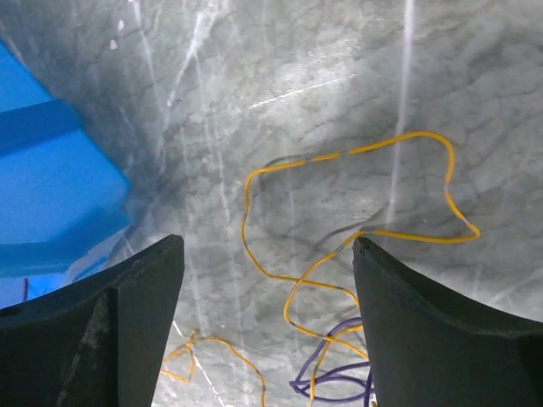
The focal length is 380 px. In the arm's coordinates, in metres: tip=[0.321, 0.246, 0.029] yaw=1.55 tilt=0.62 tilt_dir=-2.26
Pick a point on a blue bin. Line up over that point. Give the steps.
Blue bin: pixel (17, 190)
Where the gripper would land: (290, 221)
Offset right in the picture: about -0.101 m
Offset up in the picture: about 0.015 m
Picture right, in the arm's axes = (cos(yaw), sin(yaw)) = (cos(1.55), sin(1.55)) = (0.021, 1.000)
Picture up, in the arm's axes = (-sin(yaw), cos(yaw)) = (-1.000, 0.021)
Move = offset right * picture right + offset up * picture up = -0.101 * (0.021, 1.000) + 0.015 * (-1.000, 0.021) = (-0.017, -0.101) m
New position = tip + move = (0.321, 0.246) + (-0.017, -0.101) = (0.304, 0.145) m
Distance to move = sqrt((-0.017)^2 + (-0.101)^2) = 0.102 m
Lined up already (within 0.02 m)? 0.102 >= 0.02, so no
